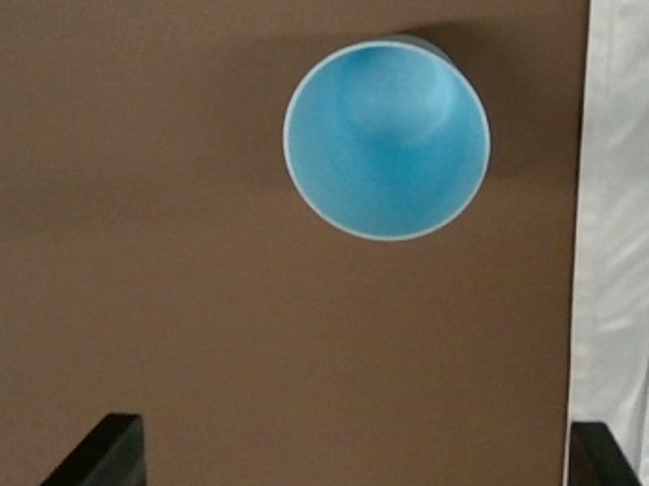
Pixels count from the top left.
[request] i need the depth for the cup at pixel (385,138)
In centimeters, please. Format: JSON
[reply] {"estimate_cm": 34.1}
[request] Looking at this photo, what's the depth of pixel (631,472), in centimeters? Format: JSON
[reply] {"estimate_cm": 12.6}
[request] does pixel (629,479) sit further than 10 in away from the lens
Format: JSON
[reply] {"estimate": false}
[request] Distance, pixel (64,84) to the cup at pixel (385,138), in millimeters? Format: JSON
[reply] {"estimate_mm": 160}
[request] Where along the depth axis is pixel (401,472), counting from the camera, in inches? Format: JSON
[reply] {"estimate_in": 16.9}
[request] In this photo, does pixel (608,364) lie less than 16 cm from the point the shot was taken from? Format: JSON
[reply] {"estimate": false}
